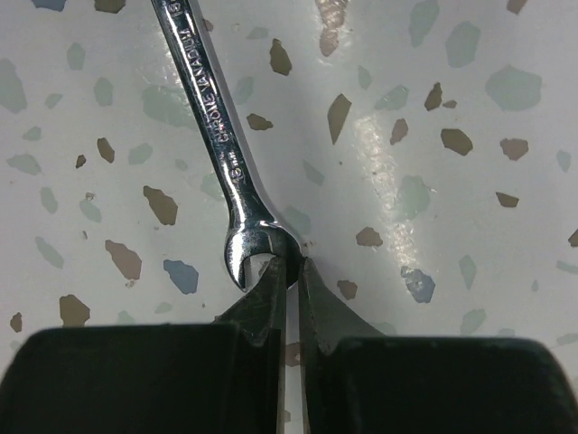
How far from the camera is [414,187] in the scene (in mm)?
144

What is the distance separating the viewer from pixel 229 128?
139 mm

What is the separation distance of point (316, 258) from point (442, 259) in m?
0.054

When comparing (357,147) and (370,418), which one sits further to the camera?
(357,147)

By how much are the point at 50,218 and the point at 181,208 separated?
0.194 ft

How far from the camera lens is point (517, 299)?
0.153m

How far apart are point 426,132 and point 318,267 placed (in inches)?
2.76

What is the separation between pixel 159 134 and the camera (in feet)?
0.471

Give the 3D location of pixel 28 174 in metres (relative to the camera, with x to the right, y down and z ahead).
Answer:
(-0.114, -0.021, 0.150)

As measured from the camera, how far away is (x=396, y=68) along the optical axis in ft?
0.439

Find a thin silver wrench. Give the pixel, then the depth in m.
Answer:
(212, 117), 0.138 m

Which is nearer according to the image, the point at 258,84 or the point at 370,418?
the point at 370,418

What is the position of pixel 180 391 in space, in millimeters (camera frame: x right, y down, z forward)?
(-10, 15, 30)

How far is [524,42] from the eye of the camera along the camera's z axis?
0.130m

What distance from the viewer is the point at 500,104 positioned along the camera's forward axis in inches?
5.32

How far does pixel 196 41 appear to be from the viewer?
0.434ft

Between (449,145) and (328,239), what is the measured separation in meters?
0.061
